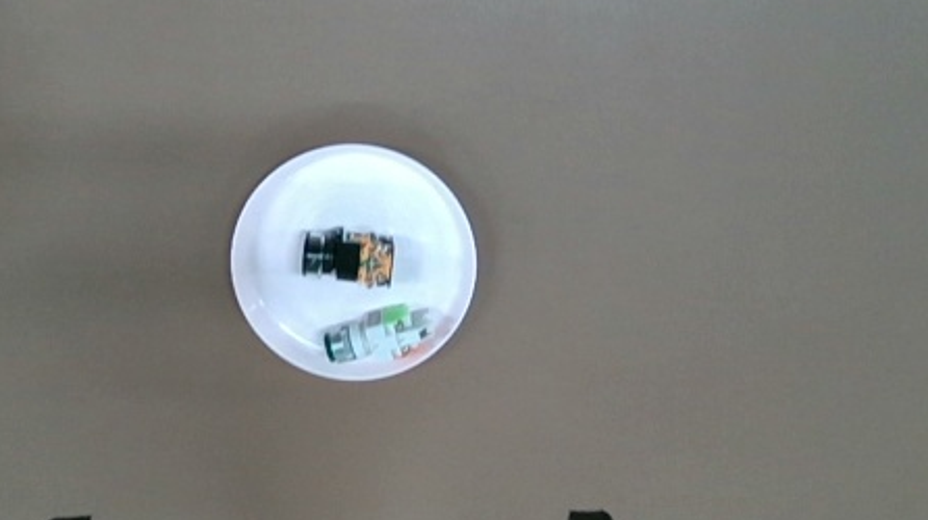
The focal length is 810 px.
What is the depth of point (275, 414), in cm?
65.6
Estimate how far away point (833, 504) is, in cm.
66.1
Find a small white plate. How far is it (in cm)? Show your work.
Location: (367, 190)
Edges: (232, 262), (475, 262)
Size in the image = 475 - 232 = 243 px
Real size ≈ 18.4 cm
Distance = focal length * real size / size in the image = 810 * 18.4 / 243 = 61.3 cm
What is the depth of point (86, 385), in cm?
65.4
